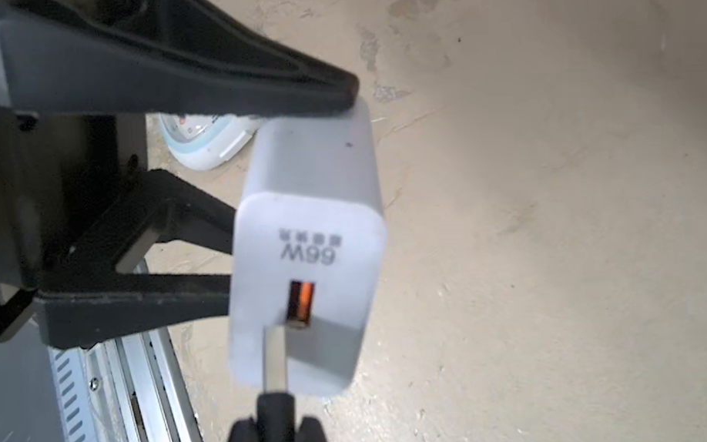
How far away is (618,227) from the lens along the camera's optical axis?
299 millimetres

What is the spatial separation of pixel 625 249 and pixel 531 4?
6.01 inches

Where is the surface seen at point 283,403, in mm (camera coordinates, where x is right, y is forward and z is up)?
(-13, 94, -29)

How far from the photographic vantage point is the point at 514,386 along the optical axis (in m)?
0.307

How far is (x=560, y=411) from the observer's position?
11.67 inches

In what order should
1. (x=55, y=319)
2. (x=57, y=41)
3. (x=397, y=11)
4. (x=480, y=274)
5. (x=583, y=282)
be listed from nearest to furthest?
(x=57, y=41) → (x=55, y=319) → (x=583, y=282) → (x=480, y=274) → (x=397, y=11)

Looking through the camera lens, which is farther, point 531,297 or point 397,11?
point 397,11

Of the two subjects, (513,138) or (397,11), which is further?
(397,11)

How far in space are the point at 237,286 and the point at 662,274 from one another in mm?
252

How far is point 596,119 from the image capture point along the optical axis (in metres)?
0.313

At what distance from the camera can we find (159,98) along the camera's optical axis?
112mm

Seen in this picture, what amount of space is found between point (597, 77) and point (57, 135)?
0.295 meters

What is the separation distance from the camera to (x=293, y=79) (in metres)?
0.122

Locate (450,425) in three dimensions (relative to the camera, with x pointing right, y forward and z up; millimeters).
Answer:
(51, 317, -105)

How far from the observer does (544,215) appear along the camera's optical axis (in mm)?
316

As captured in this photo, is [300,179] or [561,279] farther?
[561,279]

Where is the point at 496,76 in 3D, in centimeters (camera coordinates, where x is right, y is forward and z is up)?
(8.9, 34.2, 8.8)

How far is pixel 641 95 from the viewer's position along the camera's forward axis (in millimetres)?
306

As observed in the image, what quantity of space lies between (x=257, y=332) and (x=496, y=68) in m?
0.280

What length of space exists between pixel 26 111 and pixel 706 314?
0.982ft

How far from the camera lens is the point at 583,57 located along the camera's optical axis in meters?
0.322

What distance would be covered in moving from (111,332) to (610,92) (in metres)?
0.290

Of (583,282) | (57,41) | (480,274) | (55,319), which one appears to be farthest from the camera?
(480,274)
